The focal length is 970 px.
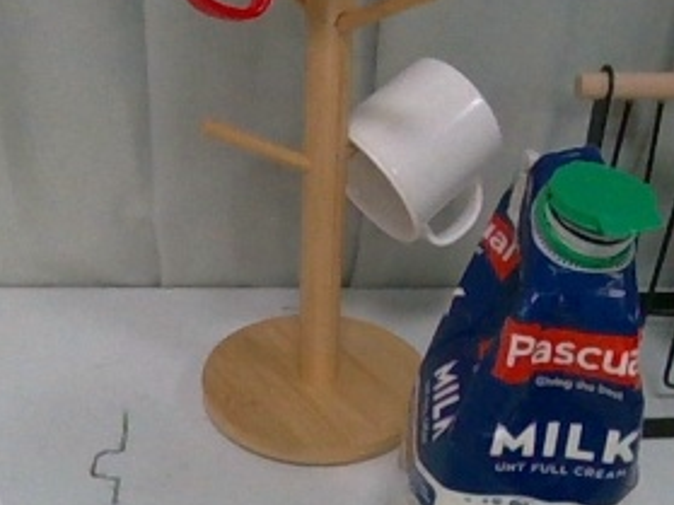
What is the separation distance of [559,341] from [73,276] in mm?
405

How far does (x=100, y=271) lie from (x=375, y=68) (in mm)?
223

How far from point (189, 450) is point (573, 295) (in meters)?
0.266

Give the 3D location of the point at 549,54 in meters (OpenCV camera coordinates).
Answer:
(0.117, -0.109, 0.543)

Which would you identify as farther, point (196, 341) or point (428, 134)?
point (196, 341)

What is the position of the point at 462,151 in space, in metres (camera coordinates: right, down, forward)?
(0.061, -0.050, 0.481)

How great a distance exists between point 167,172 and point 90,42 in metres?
0.086

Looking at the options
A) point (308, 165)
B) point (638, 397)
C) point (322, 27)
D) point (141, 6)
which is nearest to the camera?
point (638, 397)

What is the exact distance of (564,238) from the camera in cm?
28.8

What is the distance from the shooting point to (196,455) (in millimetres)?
488

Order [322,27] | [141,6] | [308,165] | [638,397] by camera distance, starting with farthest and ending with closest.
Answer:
[141,6], [308,165], [322,27], [638,397]

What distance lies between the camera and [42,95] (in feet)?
1.752

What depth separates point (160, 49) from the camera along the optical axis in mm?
516

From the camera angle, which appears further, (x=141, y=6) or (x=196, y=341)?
(x=196, y=341)

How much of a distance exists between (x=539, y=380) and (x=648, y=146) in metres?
0.305

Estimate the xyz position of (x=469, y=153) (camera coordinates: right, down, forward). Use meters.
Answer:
(0.065, -0.049, 0.484)

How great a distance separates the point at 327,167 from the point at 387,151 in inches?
1.18

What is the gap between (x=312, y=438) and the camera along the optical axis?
0.485 metres

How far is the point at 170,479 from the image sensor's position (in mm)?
472

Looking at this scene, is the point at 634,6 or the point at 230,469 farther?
the point at 634,6

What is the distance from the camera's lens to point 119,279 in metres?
0.621

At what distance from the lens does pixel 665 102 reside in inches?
20.94

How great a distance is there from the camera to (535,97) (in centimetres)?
55.8
